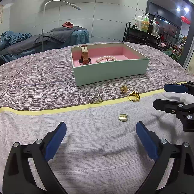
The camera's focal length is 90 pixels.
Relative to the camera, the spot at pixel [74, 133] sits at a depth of 12.7 centimeters.
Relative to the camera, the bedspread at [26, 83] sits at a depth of 20.3 centimeters.
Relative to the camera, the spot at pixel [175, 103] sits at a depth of 9.6 centimeters.
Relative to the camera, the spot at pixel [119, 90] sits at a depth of 19.4 centimeters.
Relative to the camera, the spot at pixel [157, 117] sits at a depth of 13.6 centimeters.
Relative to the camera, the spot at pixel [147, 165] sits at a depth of 8.4 centimeters.
